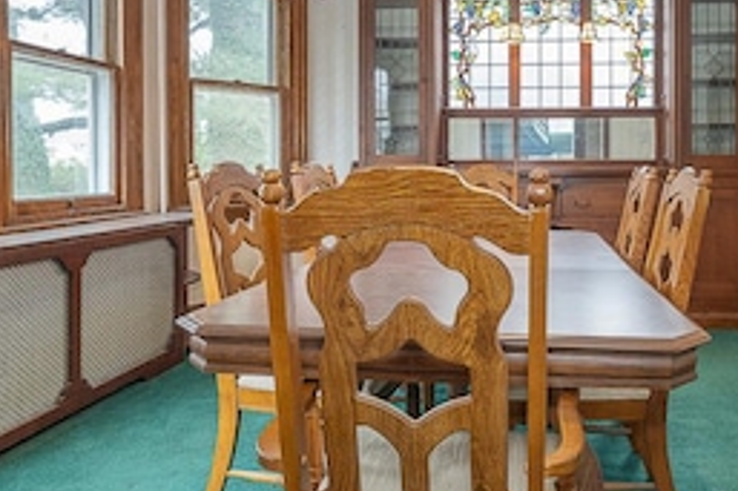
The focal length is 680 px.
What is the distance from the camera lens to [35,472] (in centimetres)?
255

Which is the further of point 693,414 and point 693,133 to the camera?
point 693,133

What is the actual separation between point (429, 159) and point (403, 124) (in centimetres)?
30

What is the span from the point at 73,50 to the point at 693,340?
127 inches

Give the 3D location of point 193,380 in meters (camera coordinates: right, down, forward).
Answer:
(-0.77, 0.61, 3.48)

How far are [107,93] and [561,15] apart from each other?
2.78 meters

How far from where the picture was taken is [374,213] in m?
0.91

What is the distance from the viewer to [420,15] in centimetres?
421

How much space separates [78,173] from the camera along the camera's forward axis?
3551 millimetres

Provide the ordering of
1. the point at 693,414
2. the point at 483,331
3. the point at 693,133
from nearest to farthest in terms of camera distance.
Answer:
the point at 483,331 → the point at 693,414 → the point at 693,133

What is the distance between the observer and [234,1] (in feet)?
14.1

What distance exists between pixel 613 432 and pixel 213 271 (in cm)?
142

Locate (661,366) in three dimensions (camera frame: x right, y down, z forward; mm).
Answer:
(504, 201, 1104)

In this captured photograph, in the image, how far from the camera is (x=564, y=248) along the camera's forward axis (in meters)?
2.33

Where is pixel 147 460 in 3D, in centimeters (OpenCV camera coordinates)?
(-71, 72, 259)

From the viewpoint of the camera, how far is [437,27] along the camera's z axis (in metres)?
4.22

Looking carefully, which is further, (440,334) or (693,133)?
(693,133)

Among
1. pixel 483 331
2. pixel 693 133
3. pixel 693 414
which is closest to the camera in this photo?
pixel 483 331

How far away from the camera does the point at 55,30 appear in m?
3.32

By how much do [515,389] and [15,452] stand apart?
2045 millimetres

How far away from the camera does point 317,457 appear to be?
1.31 meters

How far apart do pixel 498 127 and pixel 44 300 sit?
111 inches

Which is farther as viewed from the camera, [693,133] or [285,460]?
[693,133]
